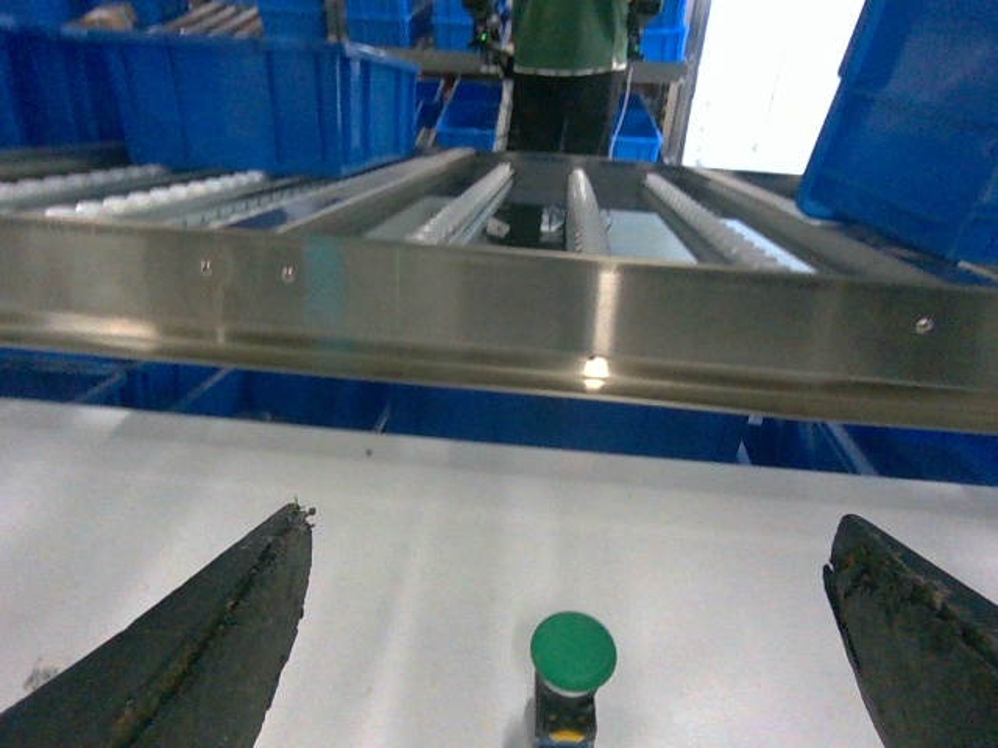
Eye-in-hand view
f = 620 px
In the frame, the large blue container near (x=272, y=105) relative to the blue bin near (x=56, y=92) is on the right.
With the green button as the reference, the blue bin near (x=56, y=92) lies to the left in the picture.
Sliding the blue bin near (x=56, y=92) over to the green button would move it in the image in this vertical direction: down.
